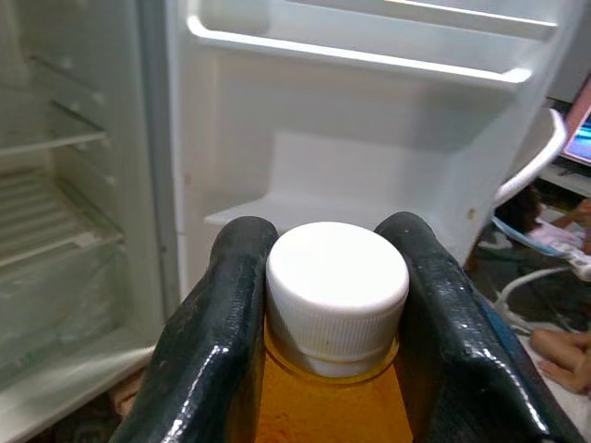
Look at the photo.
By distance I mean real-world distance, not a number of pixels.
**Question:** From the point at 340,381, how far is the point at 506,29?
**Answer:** roughly 37.1 cm

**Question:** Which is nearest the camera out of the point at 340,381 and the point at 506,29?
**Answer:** the point at 340,381

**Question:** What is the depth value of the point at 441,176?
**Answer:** roughly 46.4 cm

